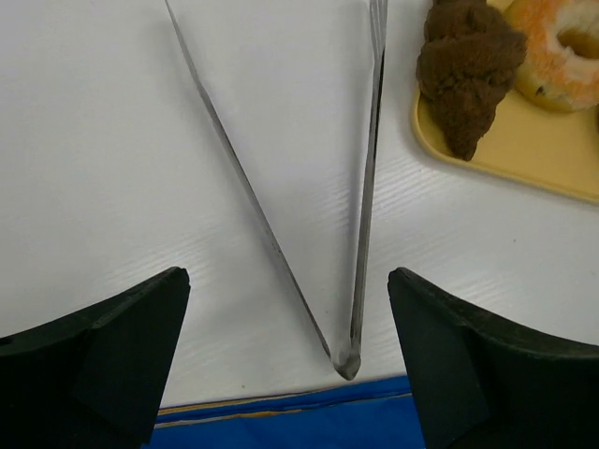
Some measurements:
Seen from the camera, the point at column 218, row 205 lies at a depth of 10.0 inches.
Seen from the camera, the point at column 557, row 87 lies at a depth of 10.0 inches.
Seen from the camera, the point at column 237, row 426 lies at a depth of 9.7 inches.
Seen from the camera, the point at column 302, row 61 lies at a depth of 10.3 inches.
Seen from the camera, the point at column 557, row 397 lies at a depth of 2.1 inches.
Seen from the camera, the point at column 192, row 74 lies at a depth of 10.0 inches.
